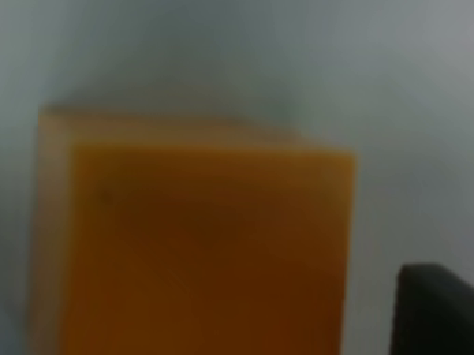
EE-frame delta to the orange block	right 0.4 cm / up 2.2 cm / back 1.3 cm
